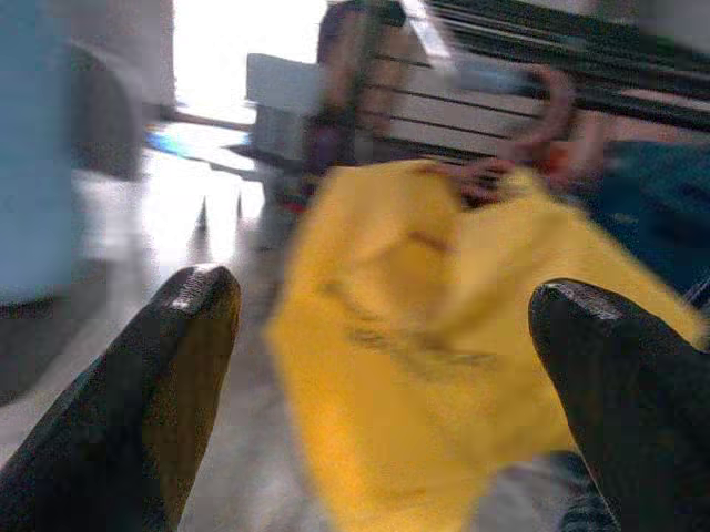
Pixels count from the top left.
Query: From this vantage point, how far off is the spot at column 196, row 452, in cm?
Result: 7.6 centimeters
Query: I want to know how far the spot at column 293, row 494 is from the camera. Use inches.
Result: 33.8 inches
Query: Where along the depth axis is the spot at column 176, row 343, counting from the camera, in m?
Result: 0.068 meters
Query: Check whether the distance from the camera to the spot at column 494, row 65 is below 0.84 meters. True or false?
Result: True
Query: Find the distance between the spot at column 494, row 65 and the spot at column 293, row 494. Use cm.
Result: 81.5 centimeters
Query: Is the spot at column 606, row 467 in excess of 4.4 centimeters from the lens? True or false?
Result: True
